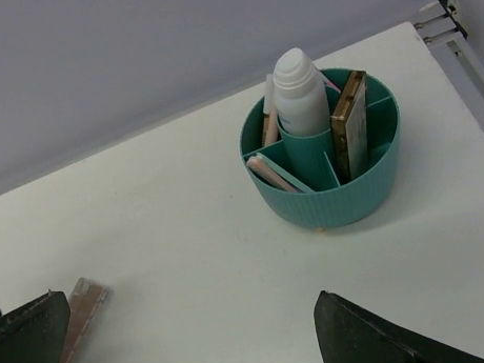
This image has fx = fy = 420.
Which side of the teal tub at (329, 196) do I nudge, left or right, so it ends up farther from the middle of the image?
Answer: left
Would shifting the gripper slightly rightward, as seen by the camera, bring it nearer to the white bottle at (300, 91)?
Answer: yes
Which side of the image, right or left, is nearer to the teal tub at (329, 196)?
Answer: right
